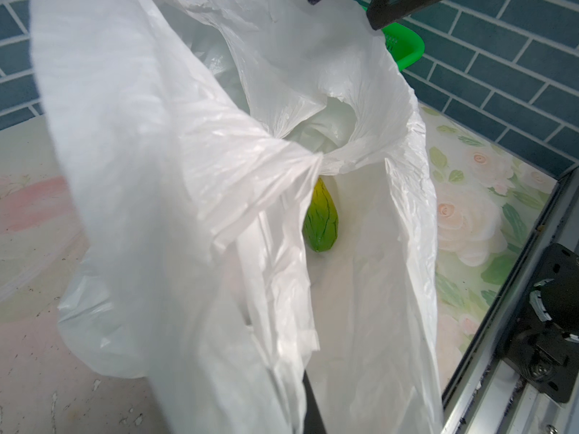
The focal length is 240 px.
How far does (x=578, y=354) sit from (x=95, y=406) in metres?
0.523

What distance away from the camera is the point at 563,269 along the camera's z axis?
322mm

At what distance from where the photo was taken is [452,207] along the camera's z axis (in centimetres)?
38.3

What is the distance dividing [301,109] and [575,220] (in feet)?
1.569

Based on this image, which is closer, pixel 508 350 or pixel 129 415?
pixel 129 415

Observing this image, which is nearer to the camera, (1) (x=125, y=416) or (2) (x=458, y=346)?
(1) (x=125, y=416)

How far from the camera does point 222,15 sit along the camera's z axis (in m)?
0.192

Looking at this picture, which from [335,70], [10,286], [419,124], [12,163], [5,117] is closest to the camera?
[419,124]

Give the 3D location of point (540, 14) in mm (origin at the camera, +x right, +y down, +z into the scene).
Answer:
(396, -298, 411)

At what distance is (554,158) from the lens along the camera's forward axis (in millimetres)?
472

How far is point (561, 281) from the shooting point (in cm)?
27.8

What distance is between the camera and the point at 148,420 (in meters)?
0.219

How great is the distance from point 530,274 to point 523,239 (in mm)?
56

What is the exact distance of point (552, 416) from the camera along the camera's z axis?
0.785 ft

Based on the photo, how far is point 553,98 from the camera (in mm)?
439

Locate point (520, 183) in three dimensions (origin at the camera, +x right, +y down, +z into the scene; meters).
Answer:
(0.398, -0.052, 0.422)

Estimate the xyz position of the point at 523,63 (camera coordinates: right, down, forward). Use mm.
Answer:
(409, -249, 447)

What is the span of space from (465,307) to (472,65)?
451mm

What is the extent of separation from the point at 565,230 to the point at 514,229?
84 mm

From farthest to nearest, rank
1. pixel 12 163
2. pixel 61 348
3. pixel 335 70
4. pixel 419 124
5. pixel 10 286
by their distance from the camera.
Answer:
pixel 12 163
pixel 10 286
pixel 61 348
pixel 335 70
pixel 419 124

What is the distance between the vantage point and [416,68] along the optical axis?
0.567 meters

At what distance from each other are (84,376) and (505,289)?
0.505 metres

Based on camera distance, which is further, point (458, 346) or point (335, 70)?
point (458, 346)
